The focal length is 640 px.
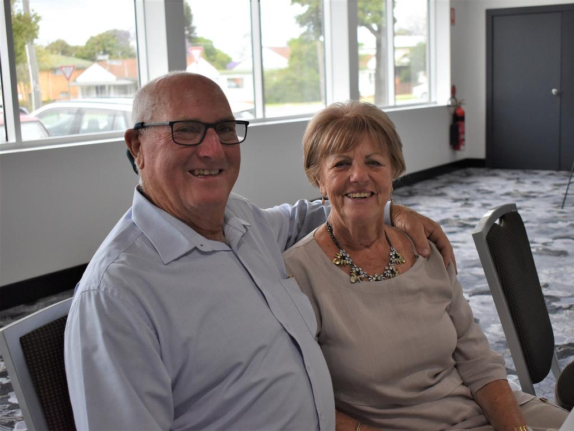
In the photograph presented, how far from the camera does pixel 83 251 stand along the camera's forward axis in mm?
4652

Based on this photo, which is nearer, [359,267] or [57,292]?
[359,267]

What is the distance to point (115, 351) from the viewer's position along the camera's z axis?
1.02 m

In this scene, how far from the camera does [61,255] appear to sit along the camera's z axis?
14.8 ft

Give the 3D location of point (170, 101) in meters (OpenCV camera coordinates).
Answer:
(-0.24, -0.23, 1.29)

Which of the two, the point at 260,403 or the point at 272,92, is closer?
the point at 260,403

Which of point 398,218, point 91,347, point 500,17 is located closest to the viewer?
point 91,347

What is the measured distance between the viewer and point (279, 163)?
6.54 meters

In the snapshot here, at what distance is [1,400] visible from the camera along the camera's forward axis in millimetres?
2887

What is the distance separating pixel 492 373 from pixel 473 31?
9640mm

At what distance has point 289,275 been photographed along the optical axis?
152 cm

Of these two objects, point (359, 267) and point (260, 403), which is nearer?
point (260, 403)

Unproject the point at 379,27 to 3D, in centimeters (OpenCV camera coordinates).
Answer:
(127, -257, 870)

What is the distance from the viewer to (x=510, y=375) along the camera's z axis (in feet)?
9.67

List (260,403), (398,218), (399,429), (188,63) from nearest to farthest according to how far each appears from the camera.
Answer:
(260,403), (399,429), (398,218), (188,63)

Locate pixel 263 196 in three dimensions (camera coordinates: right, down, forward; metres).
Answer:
(-0.23, -0.19, 6.36)

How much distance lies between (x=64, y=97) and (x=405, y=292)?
4000 mm

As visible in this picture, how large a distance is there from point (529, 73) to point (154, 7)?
6753mm

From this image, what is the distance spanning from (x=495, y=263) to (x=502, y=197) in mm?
6443

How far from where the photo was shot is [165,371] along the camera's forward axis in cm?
109

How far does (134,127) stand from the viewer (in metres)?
1.31

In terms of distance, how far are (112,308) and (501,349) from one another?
104 inches

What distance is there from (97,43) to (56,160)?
1.22m
